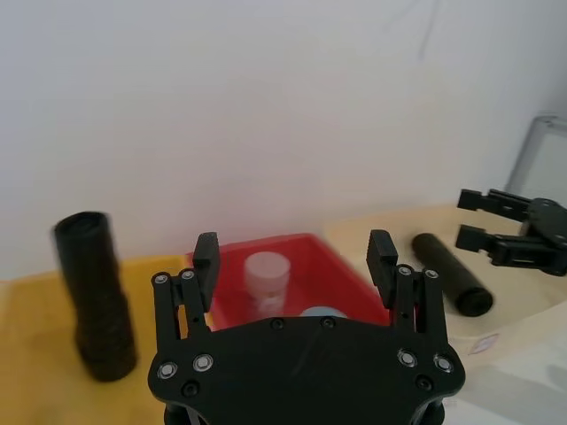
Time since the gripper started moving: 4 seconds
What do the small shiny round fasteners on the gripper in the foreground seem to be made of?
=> They seem to be made of metal.
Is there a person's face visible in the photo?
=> No, there is no face visible in the photo.
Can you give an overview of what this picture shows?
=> A black two-fingered gripper reaches towards a row of yellow, red and tan areas in front of a plain pale wall. A dark cylinder stands upright on the left, a pale translucent object sits in the red container, and another dark cylinder lies on its side on the right. A second black gripper-like device comes in from the right edge.
How far away does the slimmer smooth black roll near (451,274) sit from the point where this was shot? (in mm)
=> 520
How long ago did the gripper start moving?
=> The gripper started moving 4 seconds ago.
I want to know how far the point at (28,280) is from the camera. (in mm)
=> 370
